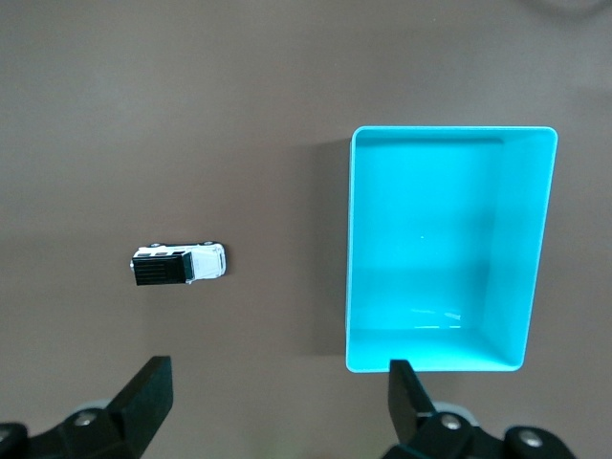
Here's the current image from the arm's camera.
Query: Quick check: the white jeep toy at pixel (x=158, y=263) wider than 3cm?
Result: yes
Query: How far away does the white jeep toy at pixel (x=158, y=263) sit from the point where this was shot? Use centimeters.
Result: 51.3cm
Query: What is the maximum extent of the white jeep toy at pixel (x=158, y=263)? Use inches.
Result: 5.1in
